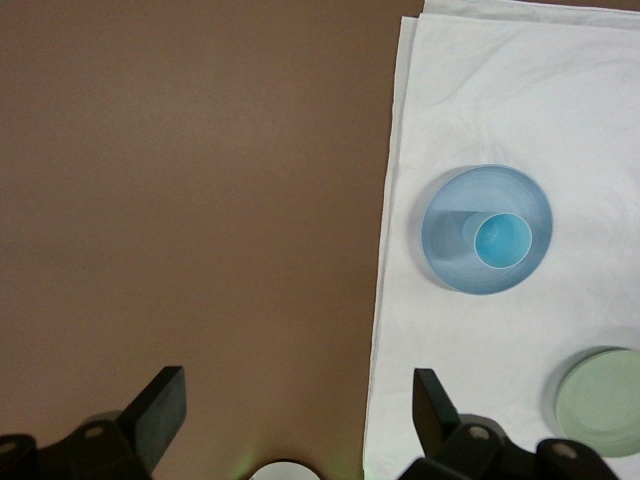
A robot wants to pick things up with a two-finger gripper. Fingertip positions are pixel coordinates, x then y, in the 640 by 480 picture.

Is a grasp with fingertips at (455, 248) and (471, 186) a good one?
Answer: No

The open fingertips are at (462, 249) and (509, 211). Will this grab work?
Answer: Yes

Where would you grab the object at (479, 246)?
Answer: [[478, 264], [507, 209]]

